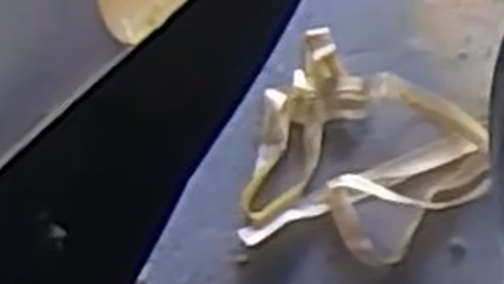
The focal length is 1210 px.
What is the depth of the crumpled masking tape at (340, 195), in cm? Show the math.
Opposite edges: (243, 187), (489, 187)
Actual size: about 16.9 cm
Size in pixels = 489 - 243 = 246 px
Depth = focal length * actual size / size in pixels = 1210 * 16.9 / 246 = 83.1 cm
